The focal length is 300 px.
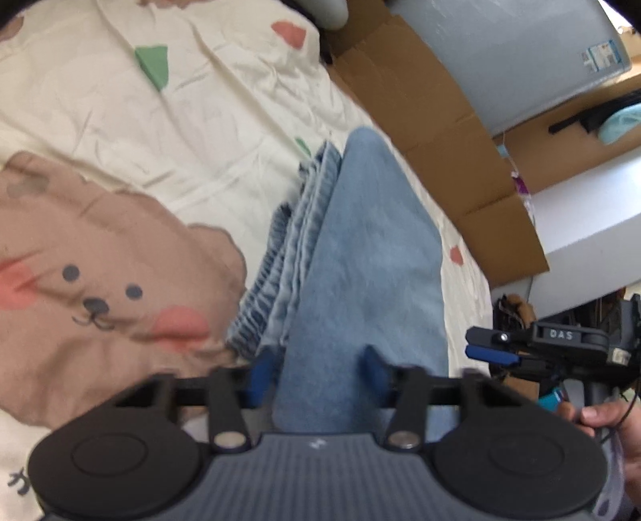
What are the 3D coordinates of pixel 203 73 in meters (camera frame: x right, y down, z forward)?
(-0.125, -0.221, 0.244)

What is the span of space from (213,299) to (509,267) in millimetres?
772

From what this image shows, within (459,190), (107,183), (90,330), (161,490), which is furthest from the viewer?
(459,190)

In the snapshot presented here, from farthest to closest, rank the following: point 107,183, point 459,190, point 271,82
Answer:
1. point 459,190
2. point 271,82
3. point 107,183

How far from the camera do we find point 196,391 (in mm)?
86

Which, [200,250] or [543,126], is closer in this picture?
[200,250]

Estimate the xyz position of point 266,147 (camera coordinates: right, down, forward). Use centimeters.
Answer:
(-5.7, -13.9, 28.6)

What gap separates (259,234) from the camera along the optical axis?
9.88 inches

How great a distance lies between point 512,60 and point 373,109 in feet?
1.27

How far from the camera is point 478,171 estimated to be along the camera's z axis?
0.61 metres

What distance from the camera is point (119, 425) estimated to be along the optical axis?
5.6 cm

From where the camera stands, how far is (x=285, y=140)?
1.009ft

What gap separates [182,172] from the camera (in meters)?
0.21

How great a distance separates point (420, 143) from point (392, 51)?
238mm

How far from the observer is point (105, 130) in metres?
0.16

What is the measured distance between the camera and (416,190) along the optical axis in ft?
1.90

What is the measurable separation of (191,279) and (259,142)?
169 millimetres

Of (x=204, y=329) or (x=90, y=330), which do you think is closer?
(x=90, y=330)

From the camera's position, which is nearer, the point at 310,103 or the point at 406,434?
the point at 406,434

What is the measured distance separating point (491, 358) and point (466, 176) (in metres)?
0.54

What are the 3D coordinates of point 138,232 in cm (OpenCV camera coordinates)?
(-12.3, -3.2, 17.2)

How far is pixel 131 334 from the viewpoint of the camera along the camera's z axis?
151 millimetres

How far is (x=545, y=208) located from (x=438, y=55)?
0.54m
